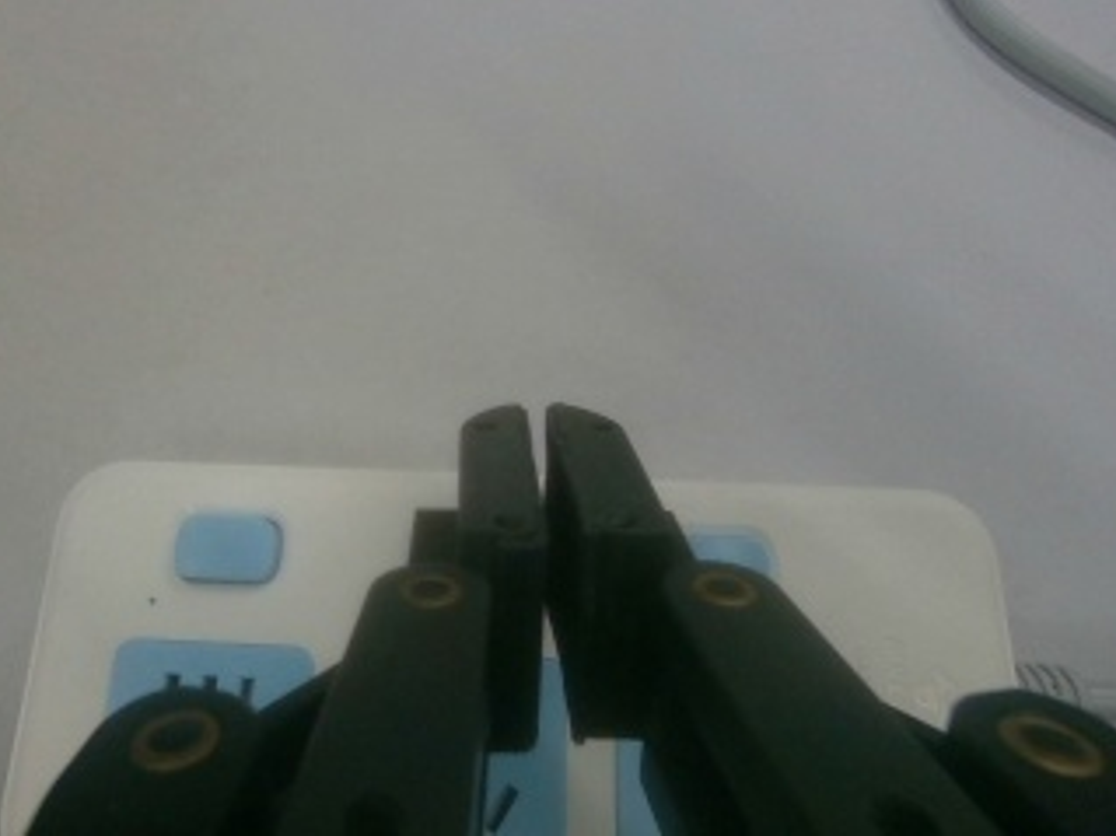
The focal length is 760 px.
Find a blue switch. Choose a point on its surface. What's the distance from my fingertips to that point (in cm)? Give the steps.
Where the fingertips would meet: at (527, 460), depth ~ 11.2 cm
Blue switch: at (225, 547), depth ~ 13.2 cm
Ahead = object depth - fingertip depth = 13.2 - 11.2 = 2.0 cm
Right of the fingertips ~ -5.1 cm
Down from the fingertips ~ 1.6 cm
Total distance = sqrt(ahead**2 + right**2 + down**2) = sqrt(2.0**2 + (-5.1)**2 + 1.6**2) = 5.7 cm
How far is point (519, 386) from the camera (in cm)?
17.3
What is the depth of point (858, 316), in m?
0.178
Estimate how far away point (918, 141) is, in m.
0.191
